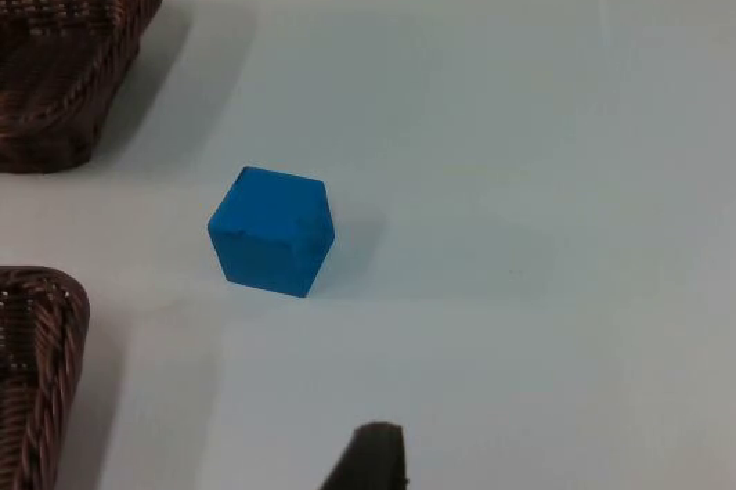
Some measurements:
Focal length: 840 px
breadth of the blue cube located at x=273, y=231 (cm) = 7.4
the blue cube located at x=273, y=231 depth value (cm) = 44.9
